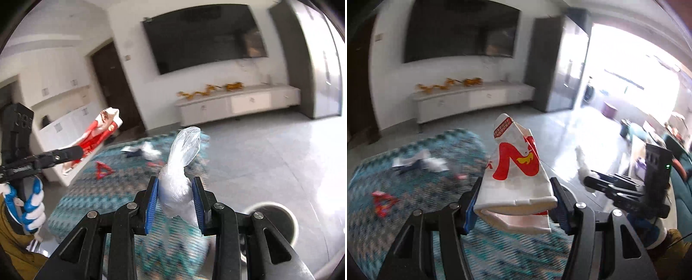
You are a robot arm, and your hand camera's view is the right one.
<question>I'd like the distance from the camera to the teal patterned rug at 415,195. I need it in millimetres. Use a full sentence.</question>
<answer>The distance between the lens and the teal patterned rug at 415,195 is 260 mm.</answer>
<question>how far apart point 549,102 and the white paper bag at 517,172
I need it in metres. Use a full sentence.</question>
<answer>Point 549,102 and the white paper bag at 517,172 sit about 2.149 m from each other.</answer>
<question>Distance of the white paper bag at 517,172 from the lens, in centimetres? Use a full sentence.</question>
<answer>The range from the camera to the white paper bag at 517,172 is 11.4 cm.</answer>
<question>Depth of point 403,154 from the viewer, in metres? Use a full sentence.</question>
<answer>From the viewpoint of this photo, point 403,154 is 0.358 m away.</answer>
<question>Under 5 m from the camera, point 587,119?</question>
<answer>yes</answer>
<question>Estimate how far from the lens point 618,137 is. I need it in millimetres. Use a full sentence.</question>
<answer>Point 618,137 lies at roughly 2012 mm from the camera.</answer>
